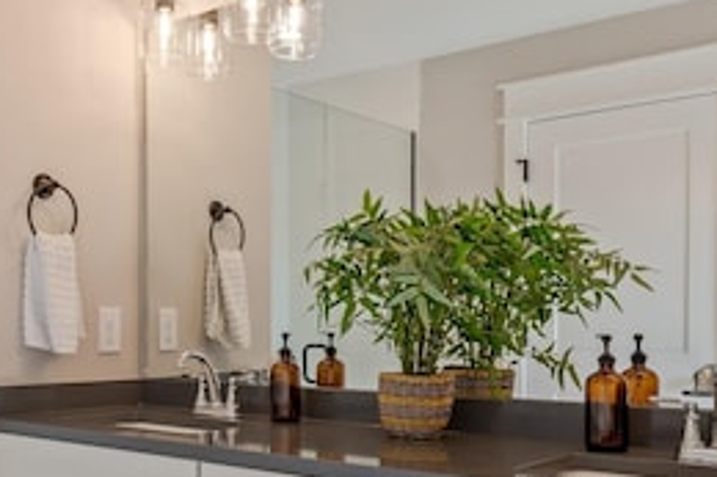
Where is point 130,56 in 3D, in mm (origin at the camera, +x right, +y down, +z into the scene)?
(-673, -532, 2544)

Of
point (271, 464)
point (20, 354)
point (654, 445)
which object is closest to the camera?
point (271, 464)

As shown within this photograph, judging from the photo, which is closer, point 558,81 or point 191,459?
point 191,459

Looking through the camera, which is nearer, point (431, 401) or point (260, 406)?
point (431, 401)

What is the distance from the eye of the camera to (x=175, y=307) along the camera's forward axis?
2510 millimetres

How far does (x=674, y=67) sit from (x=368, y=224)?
0.66 metres

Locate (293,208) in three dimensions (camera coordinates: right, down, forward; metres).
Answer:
(-0.18, -0.08, 2.33)

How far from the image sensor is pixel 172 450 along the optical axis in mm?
1639

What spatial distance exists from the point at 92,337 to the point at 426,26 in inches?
46.2

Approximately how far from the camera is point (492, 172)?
2.00 metres

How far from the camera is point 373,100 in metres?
2.22

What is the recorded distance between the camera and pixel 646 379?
1822 millimetres

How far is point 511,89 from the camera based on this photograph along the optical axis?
201 cm

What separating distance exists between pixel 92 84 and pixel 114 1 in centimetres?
27

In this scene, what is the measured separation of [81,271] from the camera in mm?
2317

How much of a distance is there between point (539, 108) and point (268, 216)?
772 millimetres

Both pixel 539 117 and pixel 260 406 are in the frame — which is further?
pixel 260 406

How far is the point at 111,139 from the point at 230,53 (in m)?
0.41

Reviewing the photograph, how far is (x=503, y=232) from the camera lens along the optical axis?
194cm

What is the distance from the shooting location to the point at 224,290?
248cm

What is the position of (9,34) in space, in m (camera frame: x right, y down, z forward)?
(-0.90, -0.53, 2.18)

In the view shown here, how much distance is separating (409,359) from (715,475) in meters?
0.62

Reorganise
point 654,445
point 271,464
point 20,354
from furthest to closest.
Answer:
point 20,354 → point 654,445 → point 271,464
